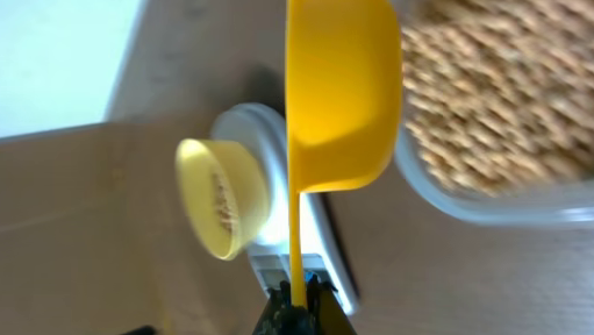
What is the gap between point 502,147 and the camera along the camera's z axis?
0.15 meters

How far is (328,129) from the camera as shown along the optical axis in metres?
0.10

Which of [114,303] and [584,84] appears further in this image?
[114,303]

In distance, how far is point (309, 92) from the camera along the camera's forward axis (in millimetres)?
100

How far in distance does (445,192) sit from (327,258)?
0.596ft

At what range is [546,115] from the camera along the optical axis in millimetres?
146

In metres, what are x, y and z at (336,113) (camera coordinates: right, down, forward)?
(0.010, -0.014, 0.101)

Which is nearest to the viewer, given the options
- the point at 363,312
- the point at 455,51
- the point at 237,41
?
the point at 455,51

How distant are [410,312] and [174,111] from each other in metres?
0.45

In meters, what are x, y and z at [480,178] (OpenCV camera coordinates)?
(0.077, 0.005, 0.160)

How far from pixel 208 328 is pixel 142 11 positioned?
1.894 feet

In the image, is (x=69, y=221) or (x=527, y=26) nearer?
(x=527, y=26)

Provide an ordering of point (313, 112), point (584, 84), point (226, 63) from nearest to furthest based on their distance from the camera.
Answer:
point (313, 112), point (584, 84), point (226, 63)

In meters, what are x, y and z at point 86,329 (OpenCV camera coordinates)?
(-0.539, 0.415, 0.935)

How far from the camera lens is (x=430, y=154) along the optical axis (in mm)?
174

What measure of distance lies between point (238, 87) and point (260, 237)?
0.551 feet

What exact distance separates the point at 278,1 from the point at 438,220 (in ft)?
0.75

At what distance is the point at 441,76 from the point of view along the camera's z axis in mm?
173

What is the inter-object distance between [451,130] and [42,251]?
105.6cm

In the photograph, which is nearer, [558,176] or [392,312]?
[558,176]

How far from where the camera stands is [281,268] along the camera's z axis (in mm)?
397

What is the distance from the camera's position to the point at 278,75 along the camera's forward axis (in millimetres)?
360

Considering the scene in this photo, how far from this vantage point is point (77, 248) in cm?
96.2
